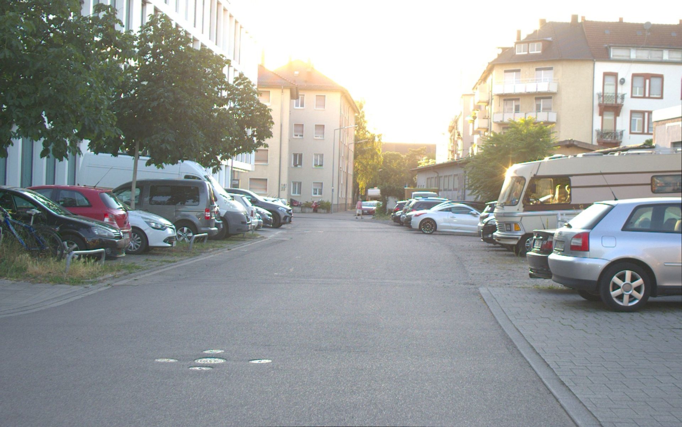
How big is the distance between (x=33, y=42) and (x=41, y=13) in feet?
2.95

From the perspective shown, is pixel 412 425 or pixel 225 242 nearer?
pixel 412 425

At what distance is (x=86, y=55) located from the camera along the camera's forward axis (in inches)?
781

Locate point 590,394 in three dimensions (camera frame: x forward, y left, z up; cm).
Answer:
(916, -190, -138)

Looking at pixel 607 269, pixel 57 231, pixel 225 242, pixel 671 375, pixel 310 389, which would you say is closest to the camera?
pixel 310 389

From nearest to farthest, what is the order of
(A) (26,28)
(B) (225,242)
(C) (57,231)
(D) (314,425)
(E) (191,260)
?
(D) (314,425) < (A) (26,28) < (C) (57,231) < (E) (191,260) < (B) (225,242)

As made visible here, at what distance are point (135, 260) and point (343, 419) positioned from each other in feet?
53.2

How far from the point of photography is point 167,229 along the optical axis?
2814 centimetres

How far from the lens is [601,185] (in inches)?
1224

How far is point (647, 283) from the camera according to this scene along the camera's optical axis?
15.1 m

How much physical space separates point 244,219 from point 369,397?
29.2 meters

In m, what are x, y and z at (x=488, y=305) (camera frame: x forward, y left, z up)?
(16.02, -1.98, -1.26)

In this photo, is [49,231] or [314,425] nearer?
[314,425]

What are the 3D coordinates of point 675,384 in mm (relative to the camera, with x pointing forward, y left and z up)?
(9664, -2670, -1381)

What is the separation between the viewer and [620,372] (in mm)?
10290

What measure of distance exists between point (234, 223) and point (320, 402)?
29484 mm

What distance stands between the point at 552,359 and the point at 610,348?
3.20 feet

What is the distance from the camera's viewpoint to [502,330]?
13412 millimetres

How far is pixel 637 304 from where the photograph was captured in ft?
49.8

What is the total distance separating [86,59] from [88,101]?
2.99 ft

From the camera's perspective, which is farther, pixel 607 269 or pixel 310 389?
pixel 607 269

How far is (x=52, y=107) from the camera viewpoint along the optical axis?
1969 centimetres

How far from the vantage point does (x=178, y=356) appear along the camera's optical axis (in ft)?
36.1
